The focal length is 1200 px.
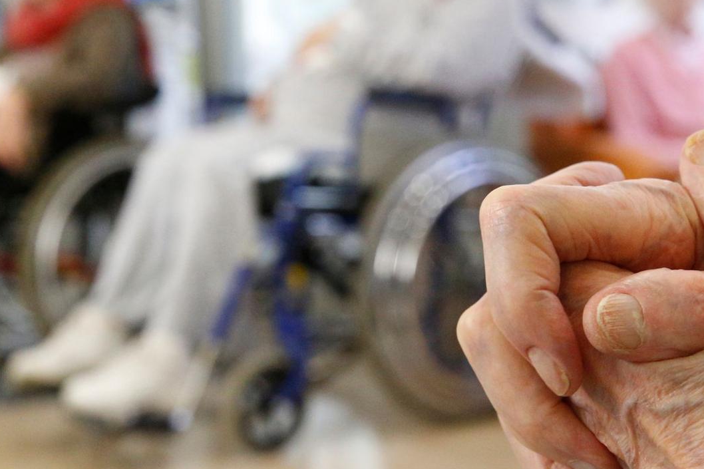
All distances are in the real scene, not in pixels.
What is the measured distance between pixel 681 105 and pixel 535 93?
0.37 m

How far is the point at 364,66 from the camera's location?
2.81 meters

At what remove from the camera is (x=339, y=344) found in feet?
9.89

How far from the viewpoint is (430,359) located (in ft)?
9.08

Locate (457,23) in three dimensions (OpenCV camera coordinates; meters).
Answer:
(0.25, -0.50, 2.82)

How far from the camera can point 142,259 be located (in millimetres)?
2892

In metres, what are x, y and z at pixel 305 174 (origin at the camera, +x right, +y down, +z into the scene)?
(-0.11, -0.14, 2.74)

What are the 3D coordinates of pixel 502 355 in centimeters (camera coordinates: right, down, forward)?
(8, 6, 62)

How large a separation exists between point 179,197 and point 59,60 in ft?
2.25

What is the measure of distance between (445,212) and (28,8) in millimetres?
1635

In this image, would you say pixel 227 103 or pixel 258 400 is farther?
pixel 227 103

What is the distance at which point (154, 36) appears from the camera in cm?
483

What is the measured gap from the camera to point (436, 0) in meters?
3.02

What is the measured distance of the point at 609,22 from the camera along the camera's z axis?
375 cm

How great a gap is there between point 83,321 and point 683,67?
1.63m

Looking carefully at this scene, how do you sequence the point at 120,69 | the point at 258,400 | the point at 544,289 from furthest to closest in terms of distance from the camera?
the point at 120,69 > the point at 258,400 > the point at 544,289

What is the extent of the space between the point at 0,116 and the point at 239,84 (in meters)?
1.83

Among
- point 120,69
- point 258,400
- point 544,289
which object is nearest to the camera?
point 544,289

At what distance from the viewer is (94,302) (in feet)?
9.48

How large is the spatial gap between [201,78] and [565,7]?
1.87 meters

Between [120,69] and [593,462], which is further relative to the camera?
[120,69]

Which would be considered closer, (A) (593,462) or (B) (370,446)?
(A) (593,462)

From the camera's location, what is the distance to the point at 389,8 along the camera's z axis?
3116 mm
